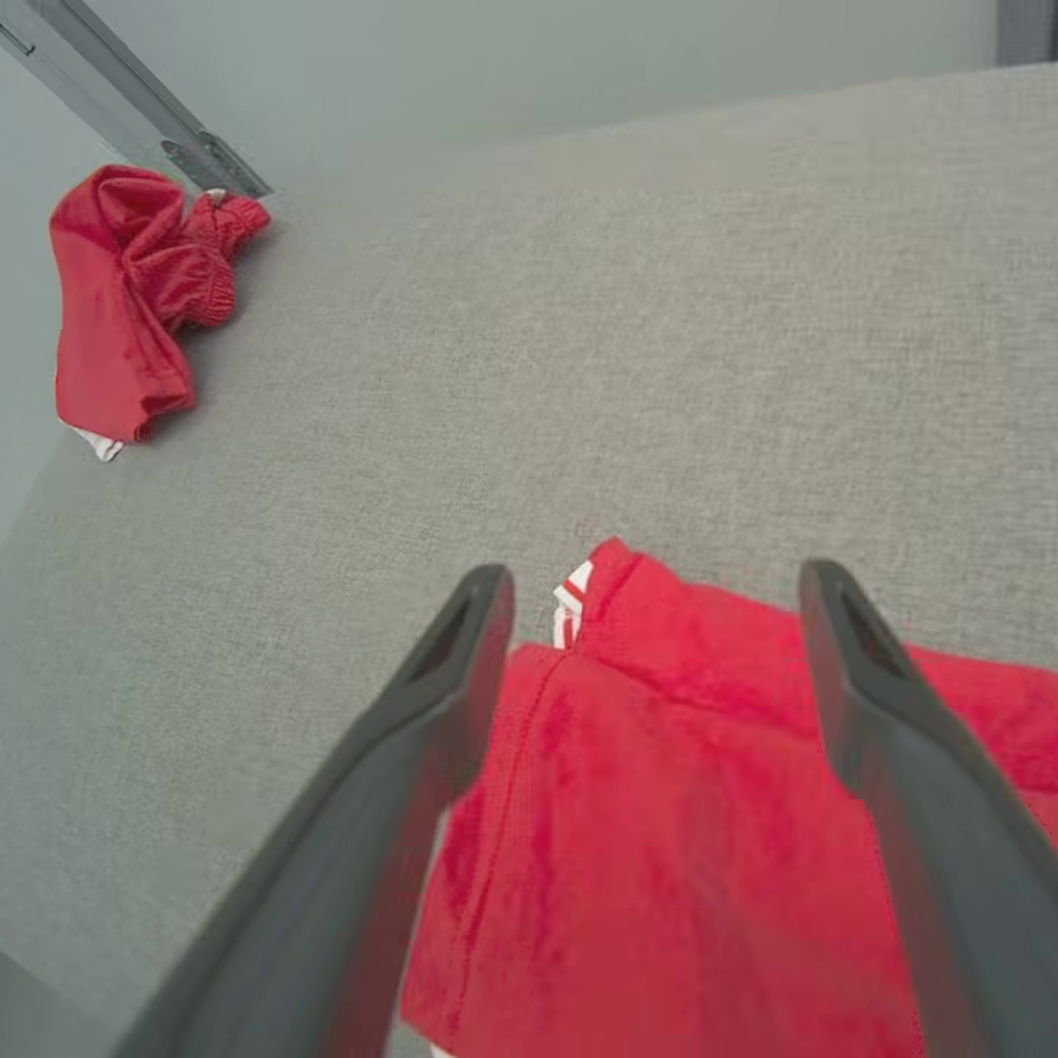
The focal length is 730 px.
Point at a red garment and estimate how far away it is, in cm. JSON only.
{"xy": [141, 254], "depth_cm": 40.8}
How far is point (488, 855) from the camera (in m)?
0.214
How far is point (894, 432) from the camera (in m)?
0.248
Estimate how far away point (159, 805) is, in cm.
32.0
